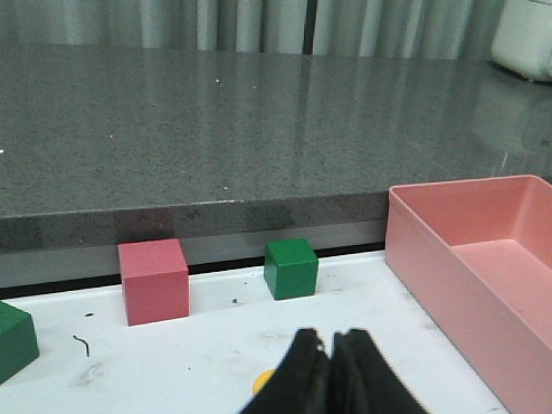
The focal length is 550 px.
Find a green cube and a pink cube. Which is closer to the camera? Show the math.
Green cube: at (8, 338), depth ≈ 46.6 cm
Pink cube: at (154, 271), depth ≈ 53.9 cm
Comparison: 46.6 < 53.9
Closer: green cube
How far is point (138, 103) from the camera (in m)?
0.829
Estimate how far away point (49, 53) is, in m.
0.986
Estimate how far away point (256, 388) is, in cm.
41.4
